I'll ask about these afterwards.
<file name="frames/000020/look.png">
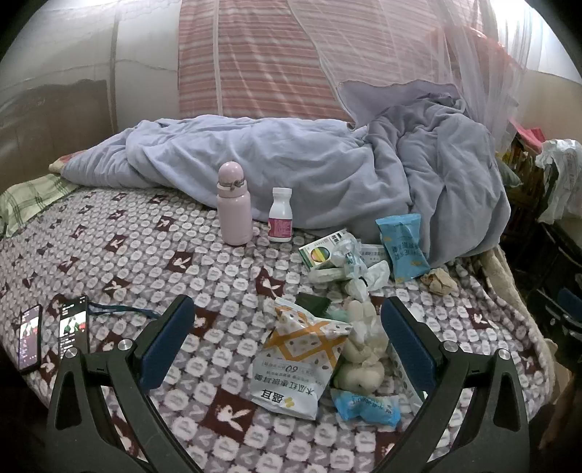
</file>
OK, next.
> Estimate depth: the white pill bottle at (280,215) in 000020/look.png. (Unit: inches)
17.4
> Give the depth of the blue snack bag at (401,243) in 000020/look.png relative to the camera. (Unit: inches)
13.8
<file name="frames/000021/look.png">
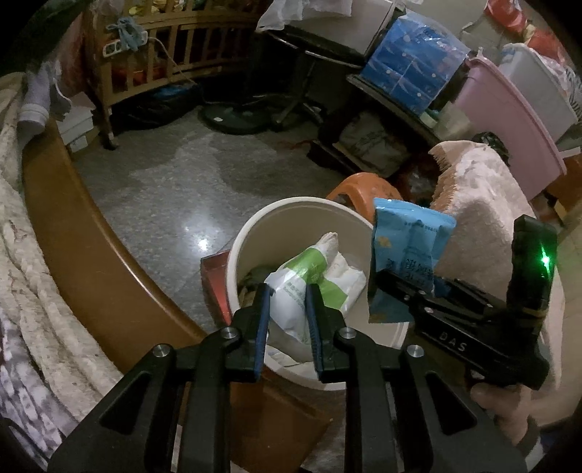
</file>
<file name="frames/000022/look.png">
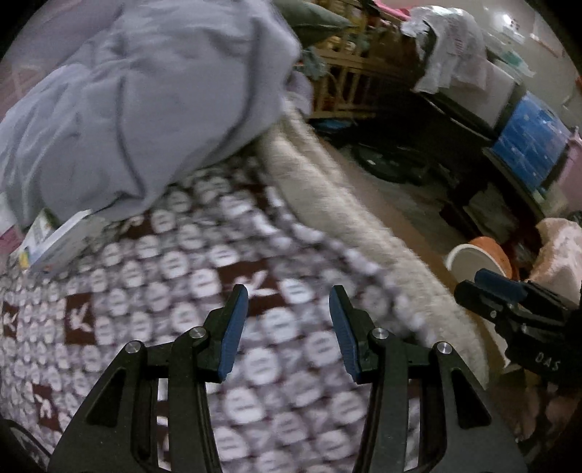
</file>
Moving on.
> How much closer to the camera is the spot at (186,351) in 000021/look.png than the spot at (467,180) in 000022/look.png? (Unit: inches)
27.7
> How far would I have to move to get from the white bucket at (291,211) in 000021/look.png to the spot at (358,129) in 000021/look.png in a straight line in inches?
26.8
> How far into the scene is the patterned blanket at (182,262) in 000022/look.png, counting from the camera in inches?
7.7
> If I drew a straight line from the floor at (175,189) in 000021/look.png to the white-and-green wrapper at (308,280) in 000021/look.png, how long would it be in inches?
28.2
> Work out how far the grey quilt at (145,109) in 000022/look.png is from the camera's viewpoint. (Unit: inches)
5.9
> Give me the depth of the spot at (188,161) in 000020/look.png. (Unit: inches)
21.8
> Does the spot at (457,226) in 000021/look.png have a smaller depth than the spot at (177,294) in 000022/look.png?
no
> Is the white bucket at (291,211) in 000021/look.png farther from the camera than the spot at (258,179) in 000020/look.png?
no
